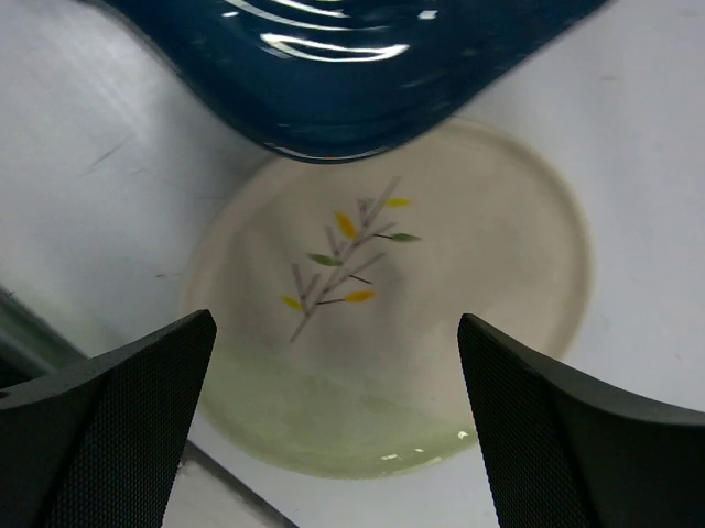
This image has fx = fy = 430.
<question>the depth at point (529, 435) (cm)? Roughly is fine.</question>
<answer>I'd say 9 cm.</answer>
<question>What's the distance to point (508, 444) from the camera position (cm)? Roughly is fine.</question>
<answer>Roughly 10 cm.</answer>
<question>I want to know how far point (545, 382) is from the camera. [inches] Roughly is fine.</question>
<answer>Point (545, 382) sits about 3 in away.</answer>
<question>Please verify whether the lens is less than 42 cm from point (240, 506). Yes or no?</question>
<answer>Yes</answer>
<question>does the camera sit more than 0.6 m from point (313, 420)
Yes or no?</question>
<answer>No</answer>
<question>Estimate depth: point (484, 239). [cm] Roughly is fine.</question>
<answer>Roughly 21 cm.</answer>
